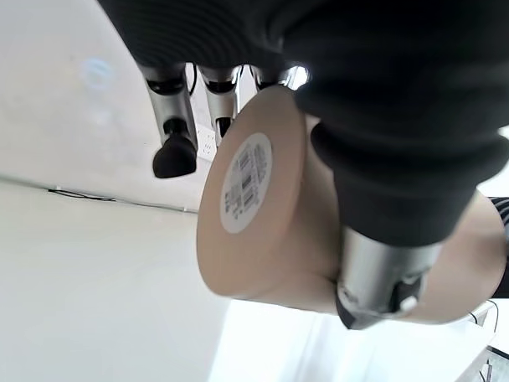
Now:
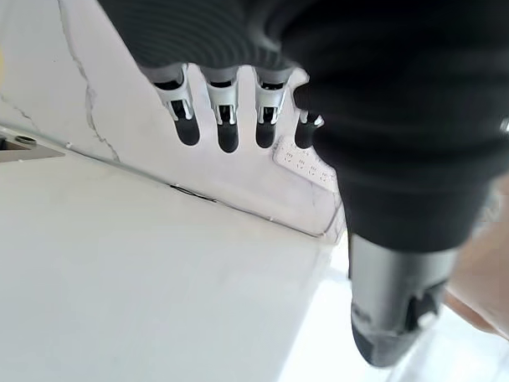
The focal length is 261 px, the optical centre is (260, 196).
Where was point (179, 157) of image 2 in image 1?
[57, 154]
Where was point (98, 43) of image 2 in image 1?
out of view
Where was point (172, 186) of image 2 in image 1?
[50, 190]
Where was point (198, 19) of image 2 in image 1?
on the gripper
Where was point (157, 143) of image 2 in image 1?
[22, 139]
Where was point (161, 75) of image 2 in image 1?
on the gripper
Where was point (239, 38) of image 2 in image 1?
on the gripper
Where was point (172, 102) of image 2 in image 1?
on the gripper
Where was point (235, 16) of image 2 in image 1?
on the gripper
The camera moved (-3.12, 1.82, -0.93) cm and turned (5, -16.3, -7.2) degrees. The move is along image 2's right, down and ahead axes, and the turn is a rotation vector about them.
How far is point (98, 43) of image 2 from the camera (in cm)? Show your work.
Same point in image 1: out of view, so can't triangulate
Depth ≈ 51.2 cm
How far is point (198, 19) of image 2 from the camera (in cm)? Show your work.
Same point in image 1: it moves with the camera, so can't triangulate
Depth ≈ 6.8 cm
